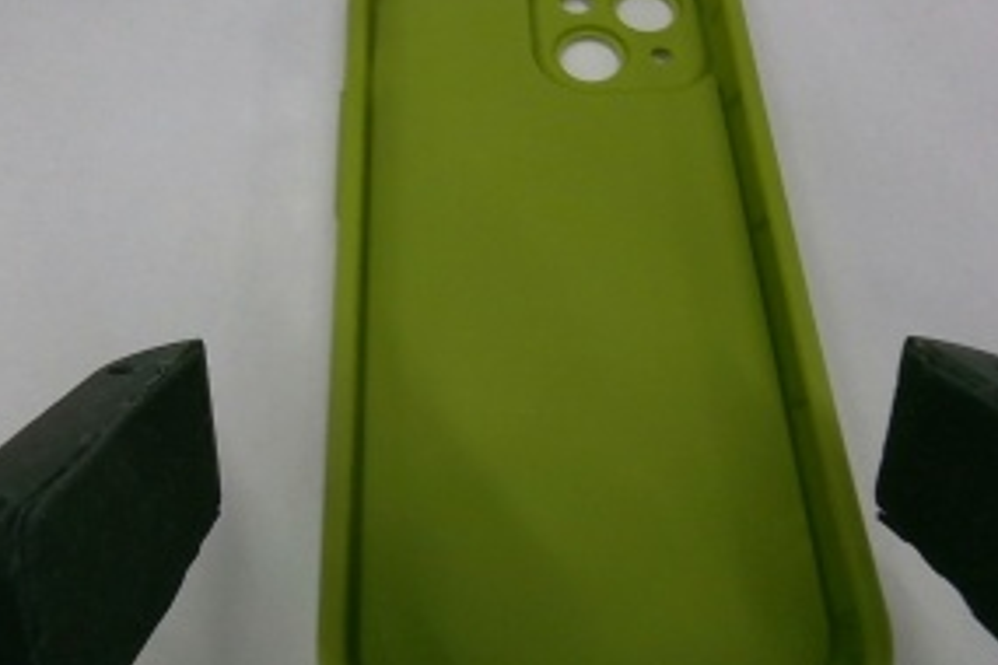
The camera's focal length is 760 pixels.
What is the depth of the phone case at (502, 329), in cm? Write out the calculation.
True span ≈ 7.8 cm
Endpoints: (334, 329), (814, 329)
Span in pixels = 814 − 334 = 480 px
Depth = focal length × true span / span in pixels = 760 × 7.8 / 480 = 12.3 cm
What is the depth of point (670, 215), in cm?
14.0
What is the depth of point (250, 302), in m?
0.134
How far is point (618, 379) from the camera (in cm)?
12.7
